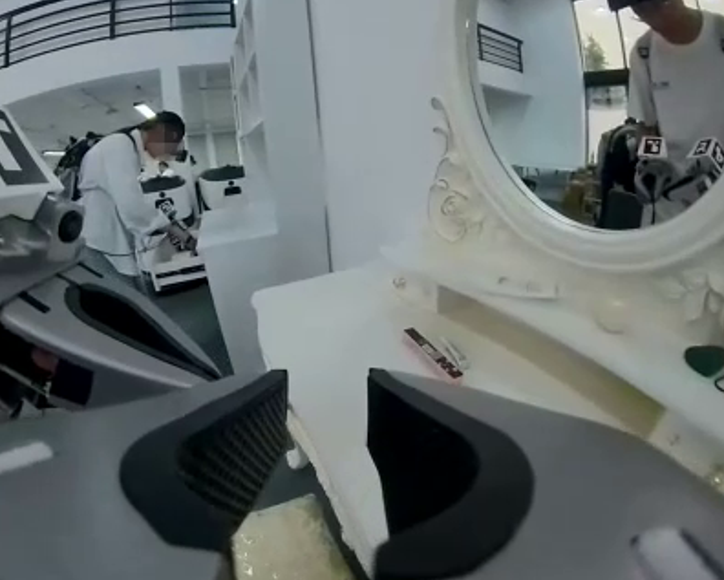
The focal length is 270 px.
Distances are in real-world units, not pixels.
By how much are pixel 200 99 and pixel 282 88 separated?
10.140 feet

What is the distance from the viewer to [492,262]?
1.641 ft

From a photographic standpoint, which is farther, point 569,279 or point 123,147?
point 123,147

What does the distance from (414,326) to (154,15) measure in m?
4.040

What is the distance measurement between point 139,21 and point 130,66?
1.955 ft

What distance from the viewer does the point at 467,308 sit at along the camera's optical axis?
547 millimetres

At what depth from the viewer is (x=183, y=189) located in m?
2.000

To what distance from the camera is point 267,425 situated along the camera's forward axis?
9.8 centimetres

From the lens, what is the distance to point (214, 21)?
76.86 inches

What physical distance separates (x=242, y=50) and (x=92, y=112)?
341.9 cm

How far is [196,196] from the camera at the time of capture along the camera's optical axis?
2272 millimetres

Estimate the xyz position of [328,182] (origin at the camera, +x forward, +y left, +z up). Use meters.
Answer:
(1.142, 0.144, 0.473)

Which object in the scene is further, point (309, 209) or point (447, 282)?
point (309, 209)

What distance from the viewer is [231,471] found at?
80 millimetres

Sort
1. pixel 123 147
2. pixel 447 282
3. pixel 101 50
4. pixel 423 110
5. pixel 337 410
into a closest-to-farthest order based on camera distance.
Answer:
pixel 337 410
pixel 447 282
pixel 423 110
pixel 123 147
pixel 101 50

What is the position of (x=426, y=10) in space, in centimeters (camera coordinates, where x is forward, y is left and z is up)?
(41.6, -16.7, 59.7)

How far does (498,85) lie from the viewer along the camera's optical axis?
1.267 ft

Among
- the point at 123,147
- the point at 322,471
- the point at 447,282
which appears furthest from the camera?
the point at 123,147

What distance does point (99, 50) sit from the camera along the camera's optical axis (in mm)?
1475

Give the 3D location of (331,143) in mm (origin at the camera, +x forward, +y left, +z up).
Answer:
(1012, 114, 592)

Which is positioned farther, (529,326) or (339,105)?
(339,105)

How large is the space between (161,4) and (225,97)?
4.820 ft

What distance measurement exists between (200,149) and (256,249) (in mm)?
3128
